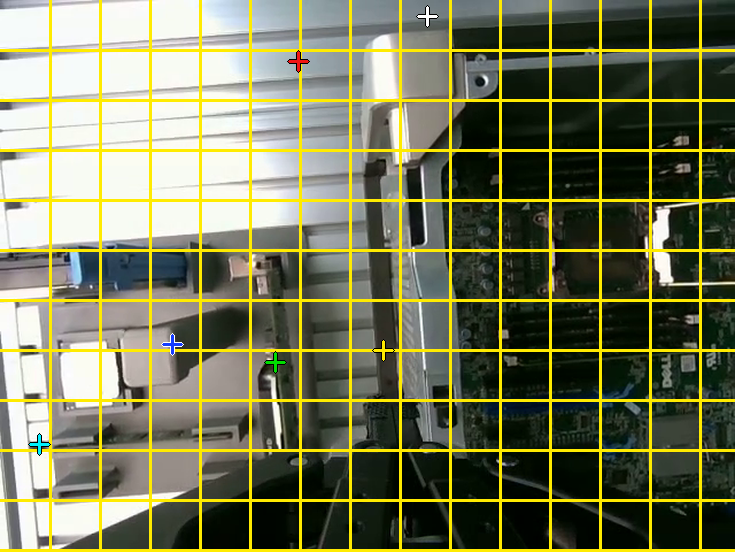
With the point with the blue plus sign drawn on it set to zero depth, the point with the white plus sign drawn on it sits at 13.6 centimetres.
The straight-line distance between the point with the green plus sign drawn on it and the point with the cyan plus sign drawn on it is 24.7 centimetres.
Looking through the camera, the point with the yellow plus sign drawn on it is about 35.7 centimetres away.
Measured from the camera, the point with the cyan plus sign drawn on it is 37.6 centimetres away.
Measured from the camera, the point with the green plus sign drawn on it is 29.1 centimetres away.
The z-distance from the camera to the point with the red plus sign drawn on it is 36.2 centimetres.
